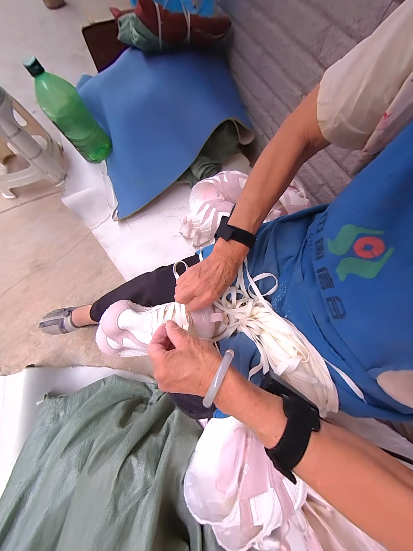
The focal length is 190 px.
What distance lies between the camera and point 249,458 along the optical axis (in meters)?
0.259

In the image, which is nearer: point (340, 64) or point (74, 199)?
point (340, 64)

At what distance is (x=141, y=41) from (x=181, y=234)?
0.737m

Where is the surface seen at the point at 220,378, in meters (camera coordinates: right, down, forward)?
(0.015, 0.111, 0.205)

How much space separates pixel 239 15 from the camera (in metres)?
0.701

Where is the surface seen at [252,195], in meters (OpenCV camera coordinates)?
(0.071, -0.122, 0.290)

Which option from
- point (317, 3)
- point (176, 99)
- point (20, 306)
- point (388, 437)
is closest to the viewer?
point (388, 437)

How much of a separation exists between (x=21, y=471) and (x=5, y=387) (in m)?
0.350

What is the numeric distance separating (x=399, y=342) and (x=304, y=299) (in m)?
0.128

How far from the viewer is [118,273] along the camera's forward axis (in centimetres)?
77.3

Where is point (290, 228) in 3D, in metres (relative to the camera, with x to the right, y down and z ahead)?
(0.164, -0.091, 0.369)

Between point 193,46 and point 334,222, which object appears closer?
point 334,222

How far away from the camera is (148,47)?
0.744 meters

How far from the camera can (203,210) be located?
673mm

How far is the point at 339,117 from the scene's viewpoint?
8.39 inches

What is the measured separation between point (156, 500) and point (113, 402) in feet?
0.820

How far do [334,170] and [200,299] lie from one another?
61.2cm

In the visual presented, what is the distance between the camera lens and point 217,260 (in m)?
0.317

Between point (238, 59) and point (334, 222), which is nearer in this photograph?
point (334, 222)

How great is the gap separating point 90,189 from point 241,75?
822mm

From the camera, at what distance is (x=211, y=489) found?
1.108ft

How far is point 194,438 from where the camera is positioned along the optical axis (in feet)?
1.395

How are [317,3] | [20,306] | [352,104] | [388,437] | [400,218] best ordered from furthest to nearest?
1. [20,306]
2. [317,3]
3. [388,437]
4. [352,104]
5. [400,218]
